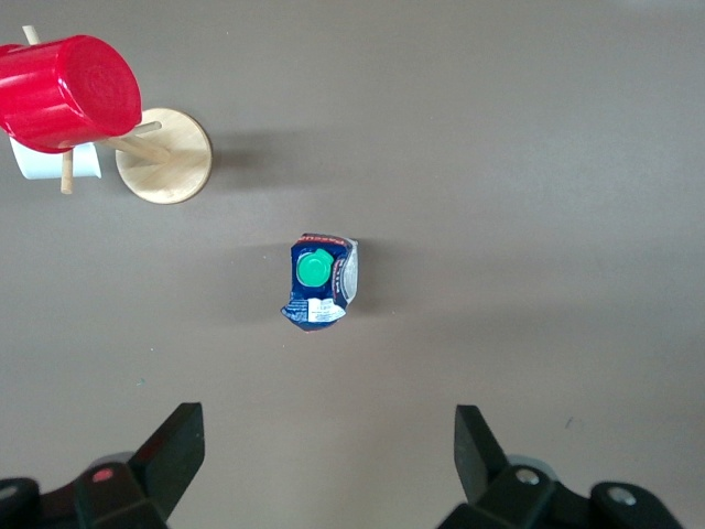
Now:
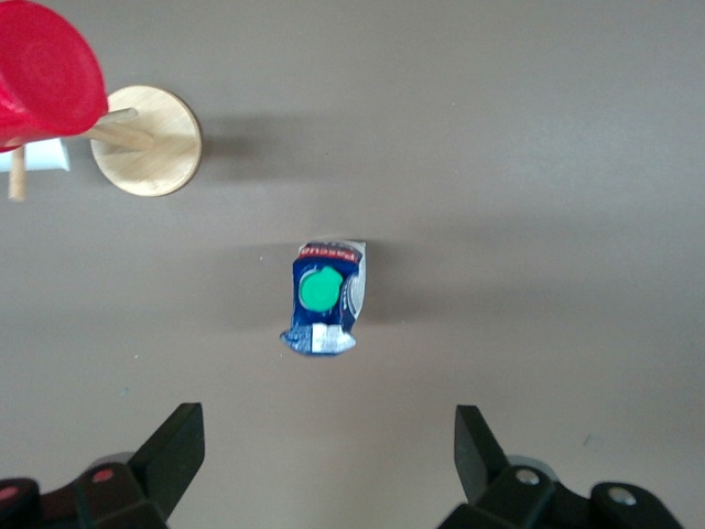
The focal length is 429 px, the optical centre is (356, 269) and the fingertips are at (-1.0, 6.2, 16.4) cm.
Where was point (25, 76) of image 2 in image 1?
[85, 91]
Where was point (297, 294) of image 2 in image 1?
[295, 273]
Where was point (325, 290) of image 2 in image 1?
[318, 268]
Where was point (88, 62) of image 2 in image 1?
[130, 81]
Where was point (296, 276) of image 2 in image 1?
[294, 258]
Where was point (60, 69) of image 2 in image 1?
[109, 86]
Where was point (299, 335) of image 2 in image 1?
[297, 308]
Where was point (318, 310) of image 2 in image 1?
[313, 286]
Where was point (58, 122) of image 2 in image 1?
[108, 126]
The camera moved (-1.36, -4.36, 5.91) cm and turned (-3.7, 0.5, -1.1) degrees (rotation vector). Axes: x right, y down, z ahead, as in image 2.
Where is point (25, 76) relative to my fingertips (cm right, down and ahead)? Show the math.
In image 1: (85, 91)
Lens distortion: small
Without the rotation = (85, 91) rotated by (3.7, -0.5, 1.1) degrees = (75, 51)
Shift in x = 75 − 25 = 50 px
Pixels from centre = 75 − 356 = -281 px
Depth = (focal length × move right − pixels from centre × move ahead) ÷ shift = (429 × (-1.36) − (-281) × 5.91) ÷ 50 = (-583.44 − (-1660.71)) ÷ 50 = 1077.27 ÷ 50 = 21.5 cm
Right of the camera ≈ -16.7 cm
Down from the camera ≈ -9.8 cm
Offset = (right, down, depth) − fingertips = (-16.7, -9.8, 21.5) − (-1.0, 6.2, 16.4) = (-15.7, -16.0, 5.1) cm
Would the fingertips close on that exact spot? no
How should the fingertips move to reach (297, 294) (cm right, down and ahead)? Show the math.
In image 1: (295, 273)
Lens distortion: small
Without the rotation = (295, 273) rotated by (3.7, -0.5, 1.1) degrees = (291, 244)
Shift in y = 244 − 294 = -50 px
Pixels from centre = 244 − 269 = -25 px
Depth = (focal length × move down − pixels from centre × move ahead) ÷ shift = (429 × (-4.36) − (-25) × 5.91) ÷ (-50) = (-1870.44 − (-147.75)) ÷ (-50) = -1722.69 ÷ (-50) = 34.5 cm
Right of the camera = (x − centre x) × depth ÷ focal length = (297 − 356) × 34.5 ÷ 429 = -4.7 cm
Down from the camera = (y − centre y) × depth ÷ focal length = (294 − 269) × 34.5 ÷ 429 = 2.0 cm
Offset = (right, down, depth) − fingertips = (-4.7, 2.0, 34.5) − (-1.0, 6.2, 16.4) = (-3.7, -4.2, 18.1) cm
Would the fingertips close on that exact spot? no
